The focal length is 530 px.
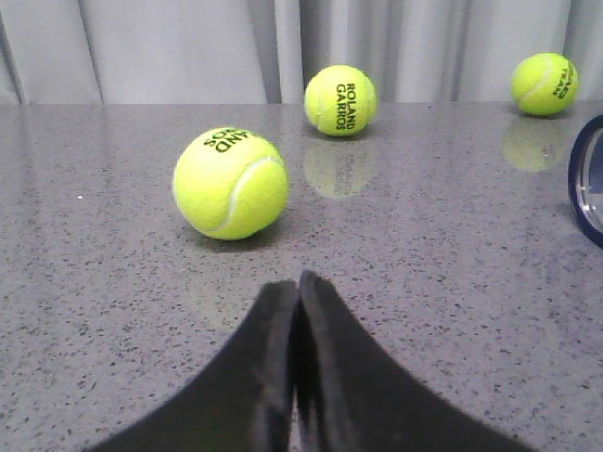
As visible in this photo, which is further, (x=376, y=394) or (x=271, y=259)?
(x=271, y=259)

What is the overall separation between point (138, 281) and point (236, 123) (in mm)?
304

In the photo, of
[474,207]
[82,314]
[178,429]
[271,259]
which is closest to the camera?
[178,429]

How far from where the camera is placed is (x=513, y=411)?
20.6 centimetres

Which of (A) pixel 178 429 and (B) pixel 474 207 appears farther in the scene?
(B) pixel 474 207

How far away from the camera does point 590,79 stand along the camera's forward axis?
0.638 meters

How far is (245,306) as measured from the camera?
0.264 metres

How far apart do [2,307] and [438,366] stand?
0.681 ft

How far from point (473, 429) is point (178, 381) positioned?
0.569 feet

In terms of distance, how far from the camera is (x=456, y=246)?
0.318 meters

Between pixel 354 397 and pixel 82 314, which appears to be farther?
pixel 82 314

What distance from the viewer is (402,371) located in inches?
3.18

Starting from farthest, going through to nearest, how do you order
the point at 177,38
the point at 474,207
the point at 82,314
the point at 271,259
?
the point at 177,38, the point at 474,207, the point at 271,259, the point at 82,314

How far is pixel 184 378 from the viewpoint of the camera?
8.68 inches

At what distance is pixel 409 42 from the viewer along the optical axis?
2.002ft

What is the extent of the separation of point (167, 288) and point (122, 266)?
0.123 feet

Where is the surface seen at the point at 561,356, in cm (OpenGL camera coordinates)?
(11.0, -5.5, -23.3)

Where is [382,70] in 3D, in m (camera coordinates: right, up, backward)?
(0.097, 0.186, -0.631)

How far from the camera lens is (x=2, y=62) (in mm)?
596

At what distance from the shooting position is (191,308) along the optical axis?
263 millimetres

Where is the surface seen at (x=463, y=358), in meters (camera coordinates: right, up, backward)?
(0.069, -0.056, -0.232)

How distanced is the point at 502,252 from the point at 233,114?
36.1 centimetres

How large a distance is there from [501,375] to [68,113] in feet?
1.756
